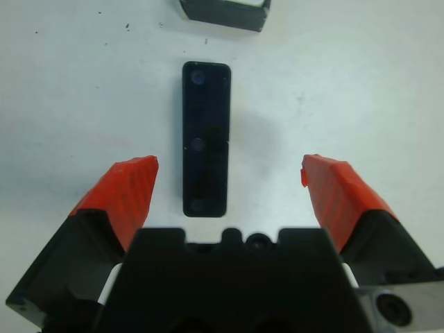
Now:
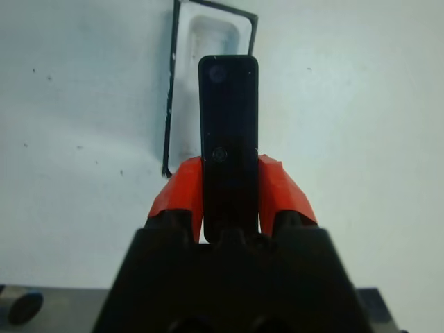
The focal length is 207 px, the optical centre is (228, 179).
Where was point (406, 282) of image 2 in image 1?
out of view
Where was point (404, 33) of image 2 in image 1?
out of view
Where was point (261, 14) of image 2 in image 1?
out of view
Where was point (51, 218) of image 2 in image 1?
[42, 92]
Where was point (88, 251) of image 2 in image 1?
[82, 144]
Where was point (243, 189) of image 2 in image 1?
moved
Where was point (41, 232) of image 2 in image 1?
[27, 113]
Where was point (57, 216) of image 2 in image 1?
[48, 88]
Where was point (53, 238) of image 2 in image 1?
[40, 122]
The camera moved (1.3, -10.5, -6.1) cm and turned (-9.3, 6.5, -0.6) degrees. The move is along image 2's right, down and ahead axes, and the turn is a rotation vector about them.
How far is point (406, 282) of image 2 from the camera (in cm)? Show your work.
Same point in image 1: out of view, so can't triangulate
Depth ≈ 24.2 cm
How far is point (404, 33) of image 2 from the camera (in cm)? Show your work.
Same point in image 1: out of view, so can't triangulate
Depth ≈ 15.0 cm
